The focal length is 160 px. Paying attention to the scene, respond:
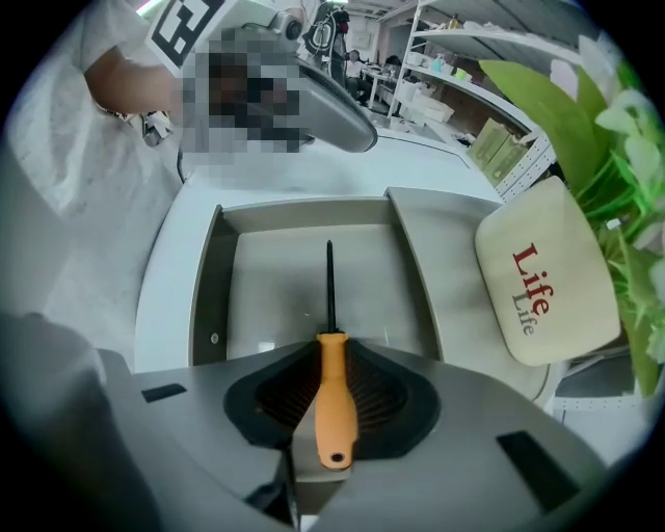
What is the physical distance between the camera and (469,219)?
109 mm

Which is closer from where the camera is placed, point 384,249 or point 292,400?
point 292,400

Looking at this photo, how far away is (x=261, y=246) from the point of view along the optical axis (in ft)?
0.44

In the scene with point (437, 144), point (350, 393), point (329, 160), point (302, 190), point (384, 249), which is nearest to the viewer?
point (350, 393)

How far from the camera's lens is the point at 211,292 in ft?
0.31

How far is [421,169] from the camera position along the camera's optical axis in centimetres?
21.7

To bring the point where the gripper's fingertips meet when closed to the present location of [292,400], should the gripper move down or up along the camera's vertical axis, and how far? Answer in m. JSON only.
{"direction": "down", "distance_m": 0.024}

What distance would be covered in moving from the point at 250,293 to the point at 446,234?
0.16m

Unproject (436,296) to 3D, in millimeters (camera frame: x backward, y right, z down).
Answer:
(-81, 59, 18)

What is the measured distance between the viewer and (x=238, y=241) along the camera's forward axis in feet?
0.45

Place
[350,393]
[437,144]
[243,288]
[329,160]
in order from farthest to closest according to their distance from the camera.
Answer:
[437,144], [329,160], [243,288], [350,393]

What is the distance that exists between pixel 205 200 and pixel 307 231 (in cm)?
15.3

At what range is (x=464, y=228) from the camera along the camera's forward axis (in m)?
0.10

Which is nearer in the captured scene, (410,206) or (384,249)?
(410,206)

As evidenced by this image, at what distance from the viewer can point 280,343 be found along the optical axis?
10.6 centimetres

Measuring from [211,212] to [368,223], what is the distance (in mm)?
181

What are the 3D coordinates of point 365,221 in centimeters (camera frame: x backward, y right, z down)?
(-14.6, 3.0, -4.2)

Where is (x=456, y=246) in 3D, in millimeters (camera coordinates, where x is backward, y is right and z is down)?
(-95, 88, -14)

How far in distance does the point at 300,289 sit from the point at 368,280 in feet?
0.18

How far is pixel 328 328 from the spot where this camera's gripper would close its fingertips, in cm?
0.9

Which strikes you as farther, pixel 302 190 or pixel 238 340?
pixel 302 190

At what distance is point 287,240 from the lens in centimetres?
13.9

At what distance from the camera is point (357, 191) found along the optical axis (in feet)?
0.59

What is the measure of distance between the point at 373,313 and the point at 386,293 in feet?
0.06

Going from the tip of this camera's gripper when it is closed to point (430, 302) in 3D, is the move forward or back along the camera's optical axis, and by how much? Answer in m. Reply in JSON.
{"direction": "back", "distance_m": 0.027}

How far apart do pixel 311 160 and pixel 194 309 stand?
0.733 ft

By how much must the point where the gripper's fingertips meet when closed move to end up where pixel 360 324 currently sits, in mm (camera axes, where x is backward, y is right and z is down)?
(-8, 27, -8)
